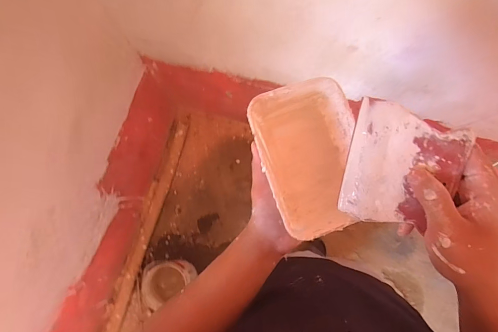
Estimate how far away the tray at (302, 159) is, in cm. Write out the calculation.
Edge pixels: (289, 84), (333, 232)
Real span ≈ 18.7 cm
Span in the image = √((333 − 289)² + (232 − 84)²) = 154 px
Focal length ≈ 300 px
Depth = focal length × real span / span in the image = 300 × 18.7 / 154 = 36.4 cm
